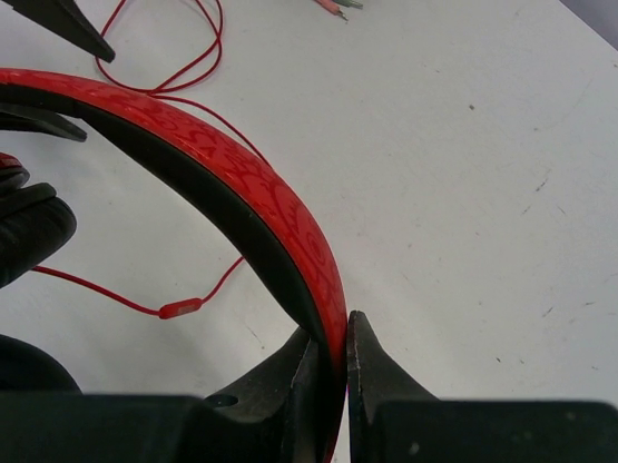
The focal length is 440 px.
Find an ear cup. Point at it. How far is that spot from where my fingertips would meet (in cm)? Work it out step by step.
Where the fingertips would meet: pixel (338, 322), depth: about 14.9 cm
Ear cup: pixel (33, 233), depth: about 12.6 cm
Forward = object depth - fingertip depth = 12.6 - 14.9 = -2.3 cm
Right of the fingertips: about -8.8 cm
Down from the fingertips: about -2.8 cm
Distance = sqrt(forward^2 + right^2 + down^2) = sqrt((-2.3)^2 + (-8.8)^2 + (-2.8)^2) = 9.5 cm
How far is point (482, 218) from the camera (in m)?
0.42
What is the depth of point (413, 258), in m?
0.40
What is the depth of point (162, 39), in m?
0.44
